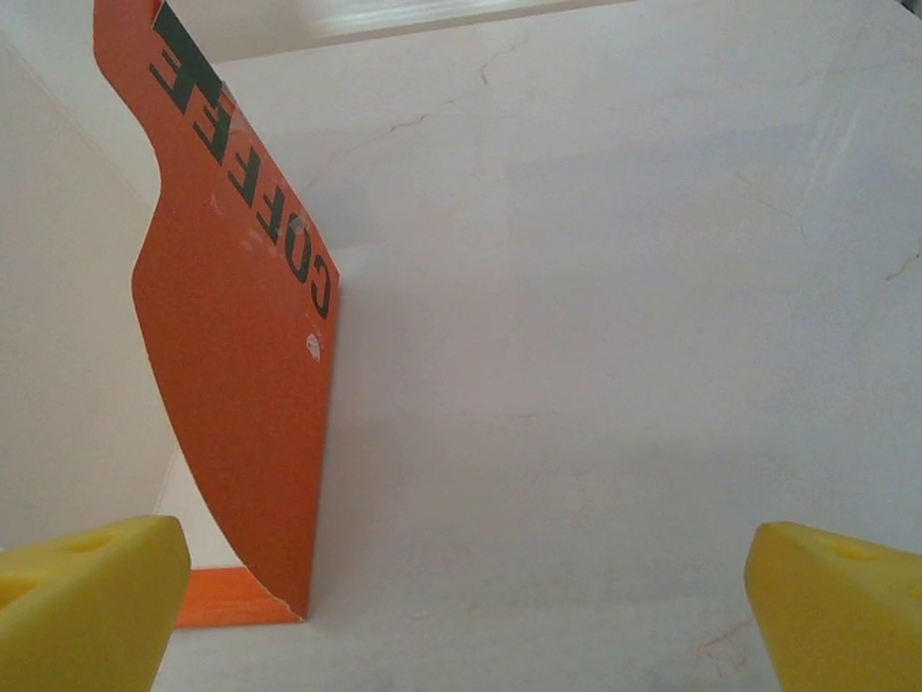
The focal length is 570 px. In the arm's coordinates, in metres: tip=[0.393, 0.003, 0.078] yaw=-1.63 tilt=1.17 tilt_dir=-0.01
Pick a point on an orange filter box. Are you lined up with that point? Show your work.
Orange filter box: at (238, 361)
Going straight down, the gripper lands at: (494, 642)
Gap right in the picture ≈ -0.057 m
Gap up in the picture ≈ 0.052 m
Picture right, in the arm's axes = (cos(yaw), sin(yaw)) = (cos(-1.63), sin(-1.63)) = (-0.059, -0.998)
Picture up, in the arm's axes = (-sin(yaw), cos(yaw)) = (0.998, -0.059)
Move = gap right · picture right + gap up · picture up = -0.057 · (-0.059, -0.998) + 0.052 · (0.998, -0.059) = (0.055, 0.054) m
Target = tip + move = (0.393, 0.003) + (0.055, 0.054) = (0.448, 0.057) m
Length of the move = √(0.055² + 0.054²) = 0.077 m
Lined up (within 0.02 m)? 0.077 ≥ 0.02, so no
